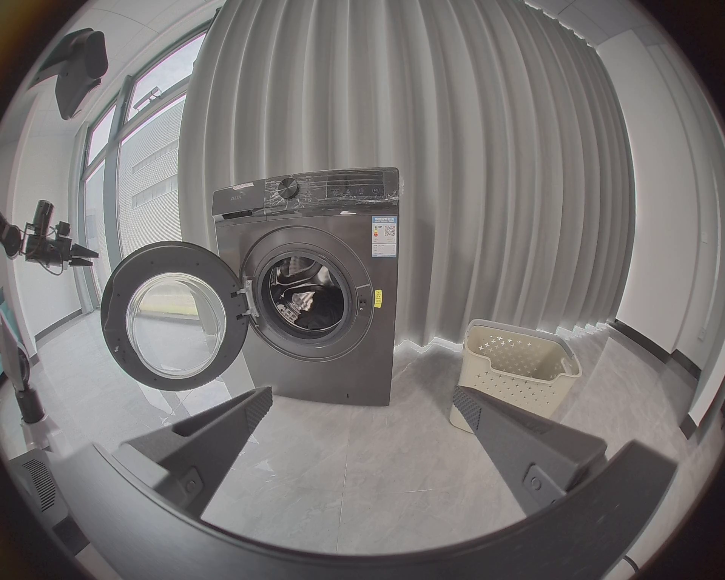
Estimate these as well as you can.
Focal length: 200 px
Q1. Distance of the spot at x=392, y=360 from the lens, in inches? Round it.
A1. around 25 inches

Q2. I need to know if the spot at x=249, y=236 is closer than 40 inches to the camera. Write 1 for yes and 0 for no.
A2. 1

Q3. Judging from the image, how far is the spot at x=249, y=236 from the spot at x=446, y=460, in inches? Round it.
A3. around 37 inches

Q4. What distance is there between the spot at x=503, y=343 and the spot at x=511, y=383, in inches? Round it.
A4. around 9 inches

